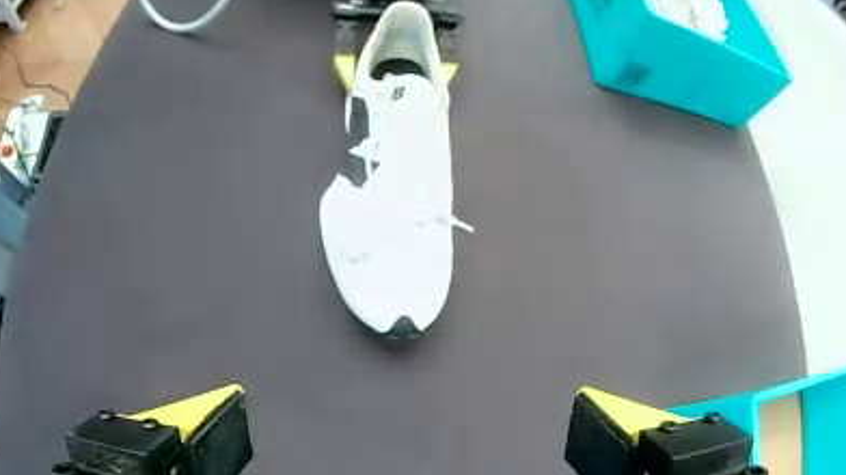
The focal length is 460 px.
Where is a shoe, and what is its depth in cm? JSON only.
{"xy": [387, 219], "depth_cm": 34.5}
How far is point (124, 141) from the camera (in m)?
0.400
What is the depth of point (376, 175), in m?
0.353
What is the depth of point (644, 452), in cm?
7.5
